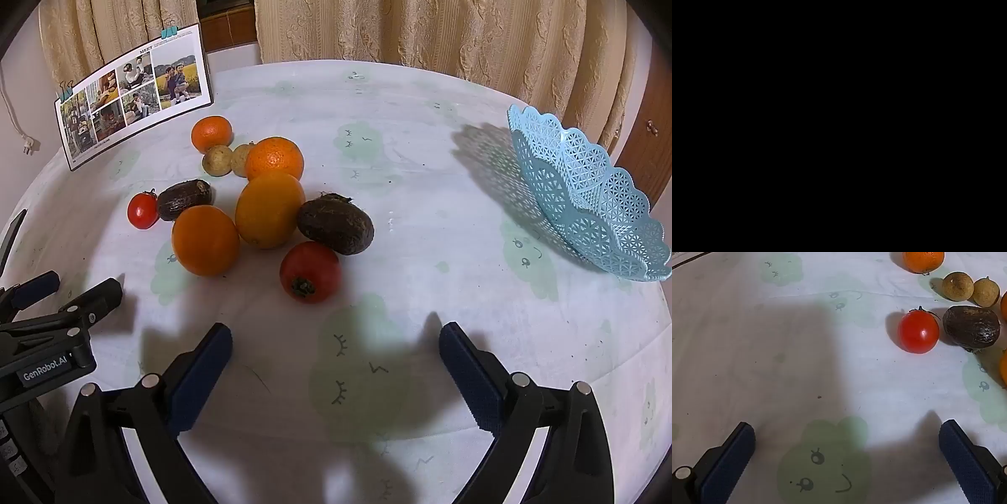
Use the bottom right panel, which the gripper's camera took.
The physical width of the small tomato at (918, 331) comes out to 26 millimeters.
The depth of the avocado at (972, 327) is 126 millimeters.
The small tomato at (918, 331) lies at roughly 129 millimeters from the camera.
